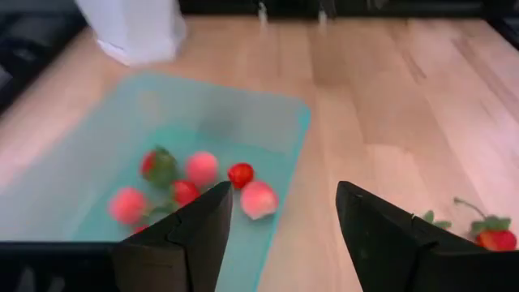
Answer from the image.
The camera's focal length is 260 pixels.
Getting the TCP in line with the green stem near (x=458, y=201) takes 17.7 centimetres to the right and 7.7 centimetres down.
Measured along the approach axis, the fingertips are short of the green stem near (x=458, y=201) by 12.0 centimetres.
